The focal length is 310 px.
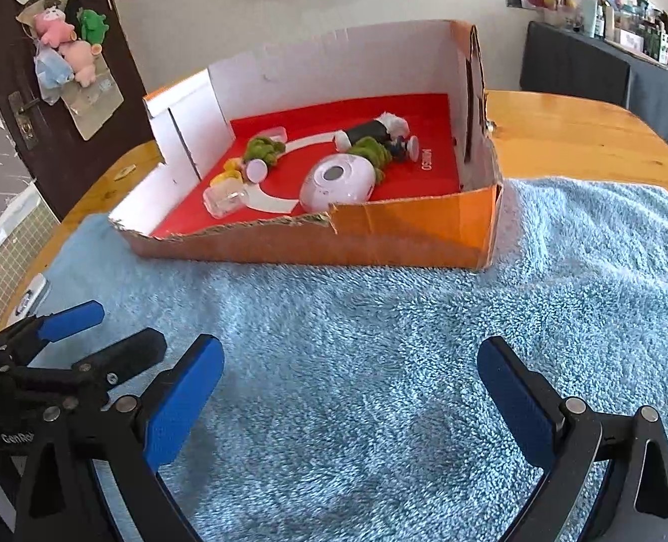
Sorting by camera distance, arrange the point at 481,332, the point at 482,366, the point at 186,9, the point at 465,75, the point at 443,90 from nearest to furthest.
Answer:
1. the point at 482,366
2. the point at 481,332
3. the point at 465,75
4. the point at 443,90
5. the point at 186,9

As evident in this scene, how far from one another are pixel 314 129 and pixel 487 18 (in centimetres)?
105.6

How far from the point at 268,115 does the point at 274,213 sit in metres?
0.157

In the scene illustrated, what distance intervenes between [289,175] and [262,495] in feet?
0.730

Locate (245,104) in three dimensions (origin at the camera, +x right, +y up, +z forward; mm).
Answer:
(-98, 179, 292)

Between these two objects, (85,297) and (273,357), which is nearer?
(273,357)

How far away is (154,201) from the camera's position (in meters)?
0.232

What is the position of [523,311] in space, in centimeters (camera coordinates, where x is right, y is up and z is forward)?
(8.5, -2.0, 12.0)

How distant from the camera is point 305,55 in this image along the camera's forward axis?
24.2 cm

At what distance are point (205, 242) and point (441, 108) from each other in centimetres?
23.5

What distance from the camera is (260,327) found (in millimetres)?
155

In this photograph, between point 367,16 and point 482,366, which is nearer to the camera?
point 482,366

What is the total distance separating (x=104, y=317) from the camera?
17.9 cm

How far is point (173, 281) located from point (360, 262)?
0.420ft

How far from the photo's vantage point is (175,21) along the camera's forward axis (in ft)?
2.801

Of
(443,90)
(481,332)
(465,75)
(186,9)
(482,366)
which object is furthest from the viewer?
(186,9)

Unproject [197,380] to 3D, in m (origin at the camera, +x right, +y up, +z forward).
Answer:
(-0.043, -0.035, 0.088)

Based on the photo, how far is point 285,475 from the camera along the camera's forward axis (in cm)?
10.2

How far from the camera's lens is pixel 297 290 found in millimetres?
163

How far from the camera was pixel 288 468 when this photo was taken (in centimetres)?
10.4

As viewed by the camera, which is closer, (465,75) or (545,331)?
(545,331)

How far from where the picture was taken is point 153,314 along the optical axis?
0.176m
